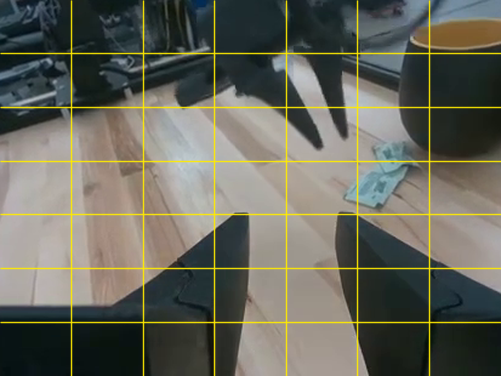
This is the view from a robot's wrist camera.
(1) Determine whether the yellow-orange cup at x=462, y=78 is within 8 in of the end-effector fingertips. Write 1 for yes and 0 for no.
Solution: 0
